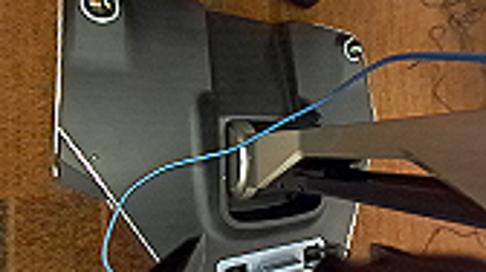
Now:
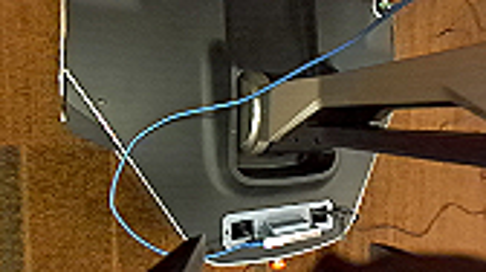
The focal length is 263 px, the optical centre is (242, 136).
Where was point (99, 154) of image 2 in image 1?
[88, 201]
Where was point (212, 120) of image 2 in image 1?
[202, 169]
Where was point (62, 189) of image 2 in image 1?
[50, 240]
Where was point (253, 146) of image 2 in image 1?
[241, 192]
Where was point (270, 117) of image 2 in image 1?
[257, 165]
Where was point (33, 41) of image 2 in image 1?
[25, 96]
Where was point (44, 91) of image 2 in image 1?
[36, 142]
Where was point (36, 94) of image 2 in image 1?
[27, 145]
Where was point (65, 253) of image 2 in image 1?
out of view
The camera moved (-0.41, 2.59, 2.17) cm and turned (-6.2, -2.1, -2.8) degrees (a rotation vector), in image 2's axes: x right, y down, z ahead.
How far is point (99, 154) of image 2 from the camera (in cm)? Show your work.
In image 1: (88, 201)
Lens distortion: small
With the camera's turn undone = (88, 201) rotated by (6.2, 2.1, 2.8) degrees = (101, 163)
Parallax in y = 163 - 154 = 9 px, too small to triangulate
Depth: about 63.2 cm
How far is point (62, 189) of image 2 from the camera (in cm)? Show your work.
In image 1: (50, 240)
Lens distortion: small
With the camera's turn undone = (50, 240) rotated by (6.2, 2.1, 2.8) degrees = (67, 198)
Parallax in y = 198 - 189 = 9 px, too small to triangulate
Depth: about 61.0 cm
